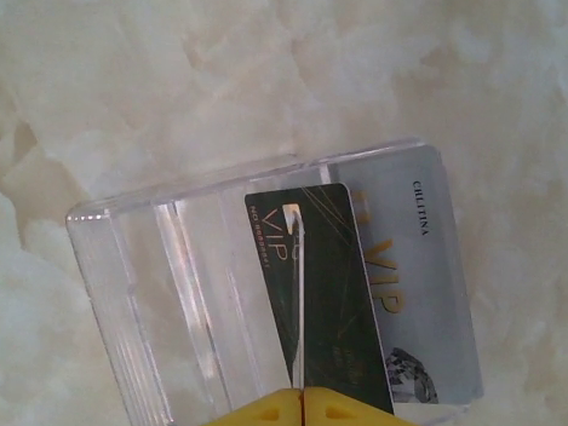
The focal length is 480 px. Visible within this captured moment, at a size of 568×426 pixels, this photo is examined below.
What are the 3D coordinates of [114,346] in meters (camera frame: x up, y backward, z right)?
(-0.053, -0.189, -0.067)

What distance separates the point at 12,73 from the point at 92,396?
126mm

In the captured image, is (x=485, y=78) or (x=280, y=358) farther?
(x=485, y=78)

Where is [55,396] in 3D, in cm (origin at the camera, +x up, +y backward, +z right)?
(-7.1, -18.3, -8.9)

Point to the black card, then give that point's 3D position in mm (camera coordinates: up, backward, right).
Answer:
[321, 289], at (-26, -158, 13)

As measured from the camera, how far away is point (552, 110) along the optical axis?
25.2 centimetres

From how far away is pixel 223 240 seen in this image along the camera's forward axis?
0.656ft

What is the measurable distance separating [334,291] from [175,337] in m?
0.078

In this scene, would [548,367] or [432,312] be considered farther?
[548,367]

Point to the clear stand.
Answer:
[153, 315]

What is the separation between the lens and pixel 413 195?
6.03 inches

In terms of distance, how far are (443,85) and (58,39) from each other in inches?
6.60

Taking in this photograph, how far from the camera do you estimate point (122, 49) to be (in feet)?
0.606

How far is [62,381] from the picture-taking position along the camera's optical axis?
0.184 metres

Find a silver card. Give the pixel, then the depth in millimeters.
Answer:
[424,289], 159 millimeters

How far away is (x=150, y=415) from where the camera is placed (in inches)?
7.65

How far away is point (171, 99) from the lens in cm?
19.1

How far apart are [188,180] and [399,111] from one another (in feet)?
0.337

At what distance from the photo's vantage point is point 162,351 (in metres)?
0.194

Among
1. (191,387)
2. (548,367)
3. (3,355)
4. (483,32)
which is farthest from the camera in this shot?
(548,367)
